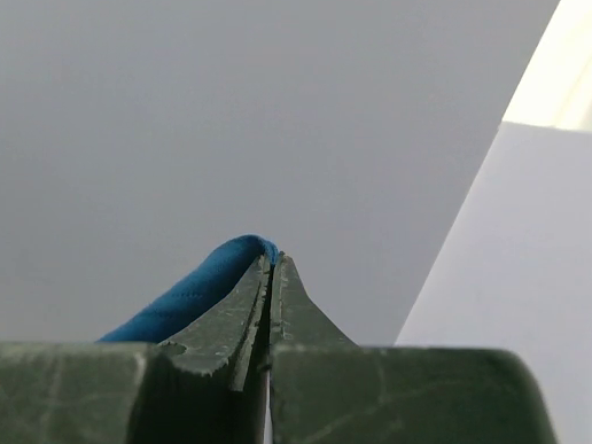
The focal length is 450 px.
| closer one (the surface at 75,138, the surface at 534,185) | the surface at 534,185 |
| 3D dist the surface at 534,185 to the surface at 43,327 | 87 cm |
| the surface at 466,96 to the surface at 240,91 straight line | 36 cm |
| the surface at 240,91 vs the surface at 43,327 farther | the surface at 43,327 |
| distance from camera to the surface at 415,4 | 68 cm |
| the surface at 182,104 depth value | 72 cm |
